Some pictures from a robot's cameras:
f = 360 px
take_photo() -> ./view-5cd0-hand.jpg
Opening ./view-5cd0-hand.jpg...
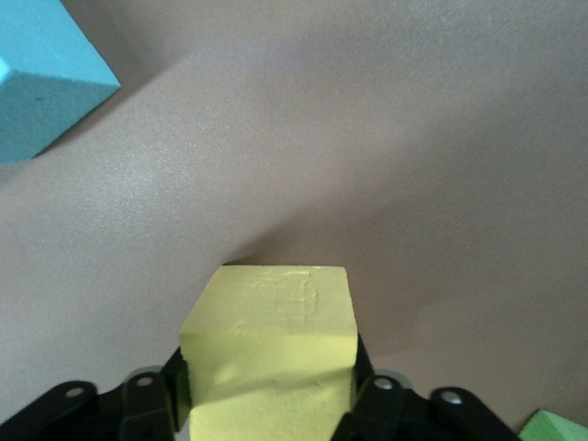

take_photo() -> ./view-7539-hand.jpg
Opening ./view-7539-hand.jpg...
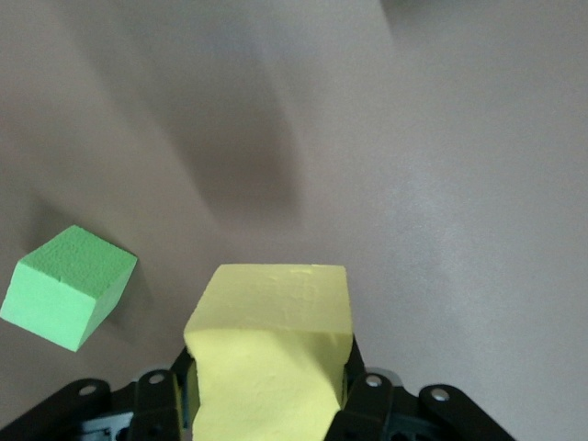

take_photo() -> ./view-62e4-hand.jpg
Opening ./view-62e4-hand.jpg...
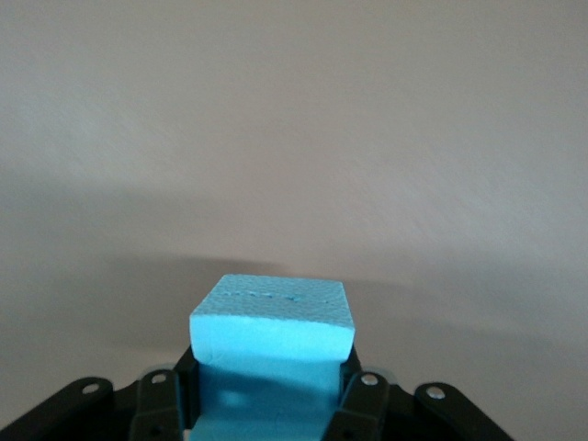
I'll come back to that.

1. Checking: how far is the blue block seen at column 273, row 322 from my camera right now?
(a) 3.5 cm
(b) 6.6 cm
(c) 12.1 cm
(c)
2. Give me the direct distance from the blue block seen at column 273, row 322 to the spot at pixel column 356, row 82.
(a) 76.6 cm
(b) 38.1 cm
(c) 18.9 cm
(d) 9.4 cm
(c)
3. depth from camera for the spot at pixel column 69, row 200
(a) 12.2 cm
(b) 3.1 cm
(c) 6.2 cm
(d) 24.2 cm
(d)
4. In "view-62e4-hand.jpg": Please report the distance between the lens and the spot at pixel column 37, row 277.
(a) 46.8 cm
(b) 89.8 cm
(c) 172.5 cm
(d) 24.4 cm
(d)
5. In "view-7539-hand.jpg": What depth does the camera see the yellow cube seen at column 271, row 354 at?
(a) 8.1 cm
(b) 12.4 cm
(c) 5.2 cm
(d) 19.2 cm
(b)
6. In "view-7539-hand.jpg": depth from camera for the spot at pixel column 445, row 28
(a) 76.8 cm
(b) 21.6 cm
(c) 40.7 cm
(b)
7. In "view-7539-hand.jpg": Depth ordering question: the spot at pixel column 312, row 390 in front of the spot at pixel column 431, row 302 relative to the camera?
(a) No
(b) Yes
(b)
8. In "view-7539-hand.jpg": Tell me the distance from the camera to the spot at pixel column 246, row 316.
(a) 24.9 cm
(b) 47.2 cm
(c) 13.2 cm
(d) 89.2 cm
(c)
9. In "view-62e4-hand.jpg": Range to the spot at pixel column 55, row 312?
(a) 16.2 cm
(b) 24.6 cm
(b)
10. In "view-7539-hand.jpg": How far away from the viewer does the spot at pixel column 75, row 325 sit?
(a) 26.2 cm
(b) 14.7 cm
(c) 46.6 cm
(a)
